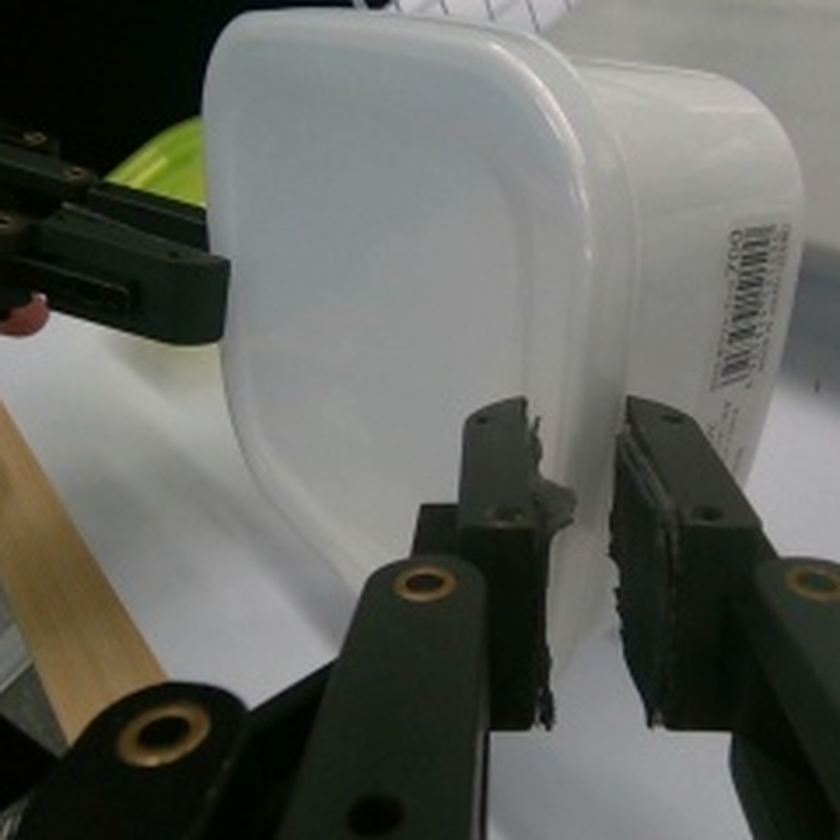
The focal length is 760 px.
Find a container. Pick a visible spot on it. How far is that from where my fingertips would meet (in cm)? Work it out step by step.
Where the fingertips would meet: at (569, 478), depth ~ 11.2 cm
Container: at (502, 215), depth ~ 11.7 cm
Ahead = object depth - fingertip depth = 11.7 - 11.2 = 0.5 cm
Right of the fingertips ~ -1.0 cm
Down from the fingertips ~ -4.0 cm
Straight-line distance = sqrt(ahead**2 + right**2 + down**2) = sqrt(0.5**2 + (-1.0)**2 + (-4.0)**2) = 4.2 cm
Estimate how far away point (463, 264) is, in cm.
13.2
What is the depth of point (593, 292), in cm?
10.0
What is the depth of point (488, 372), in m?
0.136
